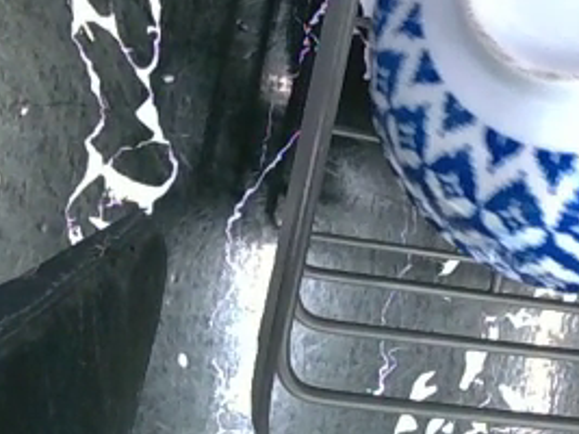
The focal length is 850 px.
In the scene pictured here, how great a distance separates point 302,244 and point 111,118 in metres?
0.07

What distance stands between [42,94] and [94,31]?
0.073 feet

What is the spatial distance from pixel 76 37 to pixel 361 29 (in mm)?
80

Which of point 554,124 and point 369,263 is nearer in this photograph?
point 554,124

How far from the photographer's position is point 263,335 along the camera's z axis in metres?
0.26

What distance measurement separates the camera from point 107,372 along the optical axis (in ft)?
0.41

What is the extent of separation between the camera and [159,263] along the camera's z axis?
153 mm

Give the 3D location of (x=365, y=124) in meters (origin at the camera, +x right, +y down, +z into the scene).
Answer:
(0.023, -0.028, 0.256)

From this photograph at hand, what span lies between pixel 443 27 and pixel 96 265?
89 millimetres

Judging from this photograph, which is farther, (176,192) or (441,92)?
(176,192)

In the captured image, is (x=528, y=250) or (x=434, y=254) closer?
(x=528, y=250)

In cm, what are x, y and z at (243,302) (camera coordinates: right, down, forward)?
(-1.3, 2.5, 26.1)

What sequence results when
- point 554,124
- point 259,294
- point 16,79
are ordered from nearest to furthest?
point 554,124
point 16,79
point 259,294

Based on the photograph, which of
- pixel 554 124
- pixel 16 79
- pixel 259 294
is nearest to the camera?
pixel 554 124

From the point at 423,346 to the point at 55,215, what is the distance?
0.12 meters

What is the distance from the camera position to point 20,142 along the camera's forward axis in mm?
241

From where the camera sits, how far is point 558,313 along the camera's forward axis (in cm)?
28.0

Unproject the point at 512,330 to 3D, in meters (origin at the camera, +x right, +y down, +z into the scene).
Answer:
(0.074, 0.038, 0.279)

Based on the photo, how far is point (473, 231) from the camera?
0.593 ft

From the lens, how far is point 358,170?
0.26m

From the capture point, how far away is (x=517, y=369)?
0.28m

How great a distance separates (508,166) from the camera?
0.548 feet

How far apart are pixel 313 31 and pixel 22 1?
3.15 inches
